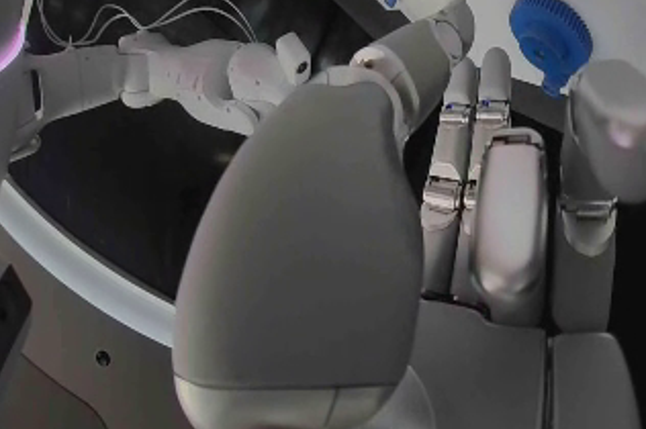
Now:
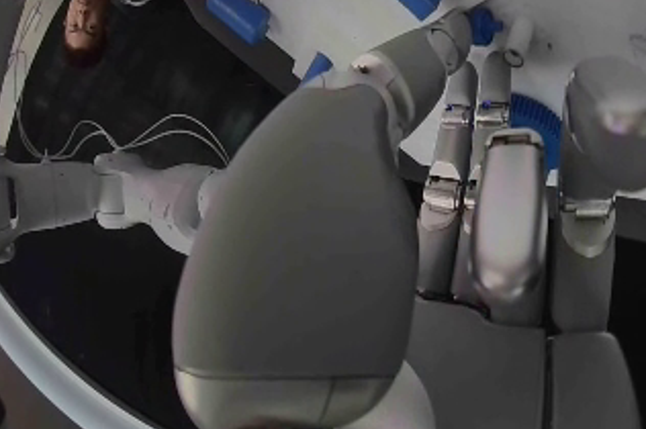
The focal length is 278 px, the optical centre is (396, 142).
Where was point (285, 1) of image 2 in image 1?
out of view
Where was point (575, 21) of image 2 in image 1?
out of view
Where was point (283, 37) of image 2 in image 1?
out of view
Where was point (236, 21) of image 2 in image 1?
out of view
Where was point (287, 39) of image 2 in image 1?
out of view
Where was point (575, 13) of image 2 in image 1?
out of view
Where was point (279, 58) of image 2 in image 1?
out of view
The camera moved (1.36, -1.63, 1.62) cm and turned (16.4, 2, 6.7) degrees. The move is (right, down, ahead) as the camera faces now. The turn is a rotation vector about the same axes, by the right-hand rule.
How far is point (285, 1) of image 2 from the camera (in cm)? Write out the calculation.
Same point in image 1: out of view, so can't triangulate
Depth ≈ 20.0 cm
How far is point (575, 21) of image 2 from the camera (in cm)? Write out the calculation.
Same point in image 1: out of view, so can't triangulate
Depth ≈ 8.7 cm
